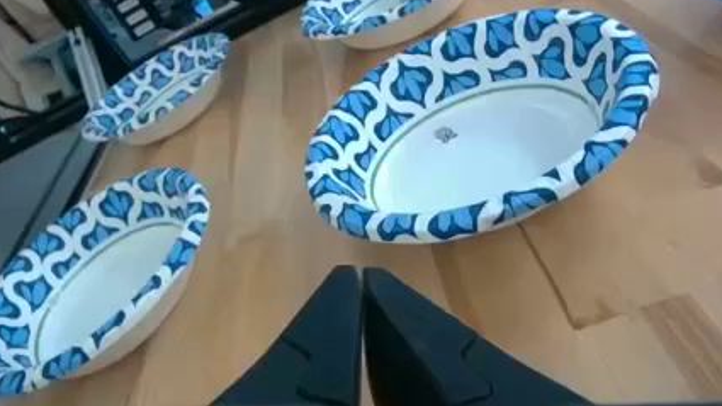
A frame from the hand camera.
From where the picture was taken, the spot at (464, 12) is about 0.47 meters away.
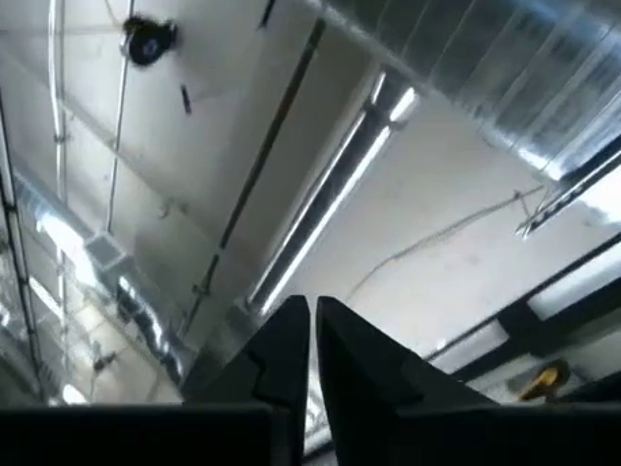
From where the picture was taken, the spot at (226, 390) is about 0.06 meters away.
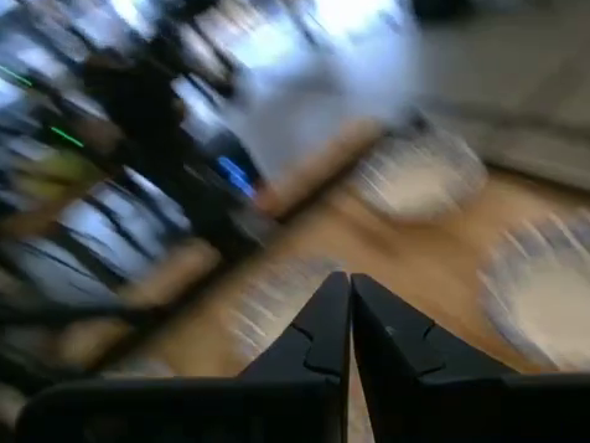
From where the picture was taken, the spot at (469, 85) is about 2.27 meters away.
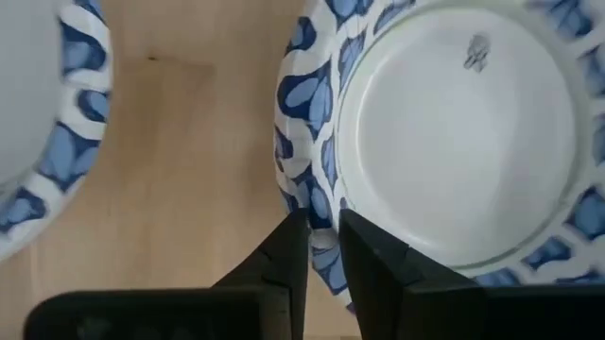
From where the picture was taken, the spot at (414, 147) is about 0.15 meters away.
